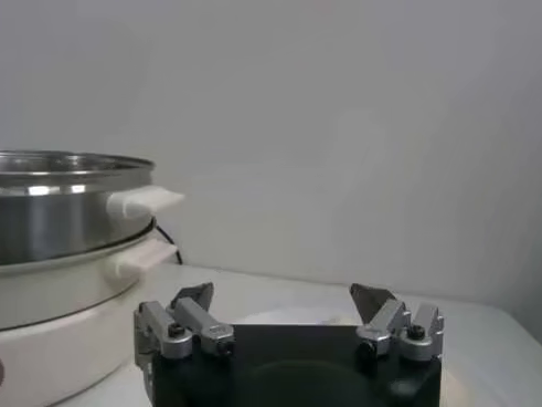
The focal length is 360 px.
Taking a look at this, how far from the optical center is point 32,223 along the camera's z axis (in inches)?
10.98

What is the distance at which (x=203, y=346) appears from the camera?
0.144 meters

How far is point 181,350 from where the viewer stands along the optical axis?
13.9 cm

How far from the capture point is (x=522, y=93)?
550 millimetres

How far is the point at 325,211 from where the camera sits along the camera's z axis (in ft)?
2.126

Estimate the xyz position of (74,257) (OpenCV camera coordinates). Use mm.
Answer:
(-169, 46, 306)

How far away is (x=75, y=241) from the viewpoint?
0.308 meters

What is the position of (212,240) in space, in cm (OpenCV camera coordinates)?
(-11.4, 7.2, 70.2)

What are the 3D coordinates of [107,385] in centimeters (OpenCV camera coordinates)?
(-17.0, 18.9, 37.1)

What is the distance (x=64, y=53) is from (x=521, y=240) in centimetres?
89.7

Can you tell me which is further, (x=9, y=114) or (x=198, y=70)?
(x=9, y=114)

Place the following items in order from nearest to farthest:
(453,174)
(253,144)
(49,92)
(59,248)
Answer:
(59,248) < (453,174) < (253,144) < (49,92)

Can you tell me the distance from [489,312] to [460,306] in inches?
1.88

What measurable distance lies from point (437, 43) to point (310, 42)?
0.656 ft

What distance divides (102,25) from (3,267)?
0.579m

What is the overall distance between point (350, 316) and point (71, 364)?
15.50 inches

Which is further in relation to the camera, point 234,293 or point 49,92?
point 49,92

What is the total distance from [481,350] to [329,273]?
0.257m

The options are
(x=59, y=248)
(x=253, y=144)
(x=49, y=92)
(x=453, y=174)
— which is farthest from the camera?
(x=49, y=92)

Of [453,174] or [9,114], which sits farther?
[9,114]

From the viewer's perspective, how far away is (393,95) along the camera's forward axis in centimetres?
59.2

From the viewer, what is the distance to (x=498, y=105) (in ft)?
1.838

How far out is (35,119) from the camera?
2.437 feet
